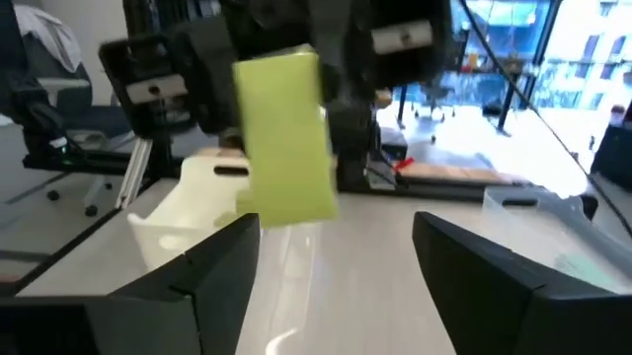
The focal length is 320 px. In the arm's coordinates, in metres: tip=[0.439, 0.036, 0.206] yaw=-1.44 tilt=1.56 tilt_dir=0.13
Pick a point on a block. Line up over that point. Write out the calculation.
Block: at (284, 136)
Going straight down, the gripper lands: below the image
Gap right in the image: about -0.022 m
Gap up in the image: about 0.016 m
Image right, in the arm's axes = (cos(yaw), sin(yaw)) = (cos(-1.44), sin(-1.44)) = (0.130, -0.991)
Image up, in the arm's axes = (-sin(yaw), cos(yaw)) = (0.991, 0.130)
Move = gap right * image right + gap up * image up = -0.022 * (0.130, -0.991) + 0.016 * (0.991, 0.130) = (0.013, 0.024) m
New position = tip + move = (0.439, 0.036) + (0.013, 0.024) = (0.452, 0.060) m
Length of the move = sqrt(0.013^2 + 0.024^2) = 0.027 m
Already lined up (within 0.02 m)? 0.027 >= 0.02, so no
